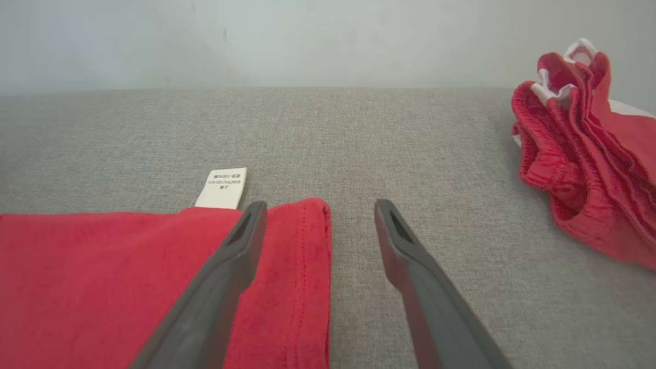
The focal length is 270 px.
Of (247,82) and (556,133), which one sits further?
(247,82)

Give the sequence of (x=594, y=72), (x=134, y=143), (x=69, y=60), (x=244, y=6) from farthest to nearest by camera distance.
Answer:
(x=69, y=60) > (x=244, y=6) > (x=134, y=143) > (x=594, y=72)

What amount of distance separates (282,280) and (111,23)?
46.1cm

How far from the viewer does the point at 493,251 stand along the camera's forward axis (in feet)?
0.493

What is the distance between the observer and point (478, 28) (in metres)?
0.362

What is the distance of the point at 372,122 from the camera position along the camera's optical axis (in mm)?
237

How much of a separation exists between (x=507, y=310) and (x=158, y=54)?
1.677ft

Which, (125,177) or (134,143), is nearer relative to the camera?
(125,177)

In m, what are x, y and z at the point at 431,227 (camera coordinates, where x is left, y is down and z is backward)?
(-0.063, 0.026, -0.161)

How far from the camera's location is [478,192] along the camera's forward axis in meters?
0.178

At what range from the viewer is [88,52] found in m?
0.406

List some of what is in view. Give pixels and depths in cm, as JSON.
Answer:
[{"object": "label", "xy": [222, 188], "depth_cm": 18.1}]

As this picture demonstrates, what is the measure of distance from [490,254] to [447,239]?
0.024 metres

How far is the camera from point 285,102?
26.6 centimetres

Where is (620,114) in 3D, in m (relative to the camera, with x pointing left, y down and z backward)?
(-0.235, -0.057, -0.205)

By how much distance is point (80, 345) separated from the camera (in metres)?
0.111

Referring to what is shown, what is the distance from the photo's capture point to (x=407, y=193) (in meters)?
0.179

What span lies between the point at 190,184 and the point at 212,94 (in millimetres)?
139
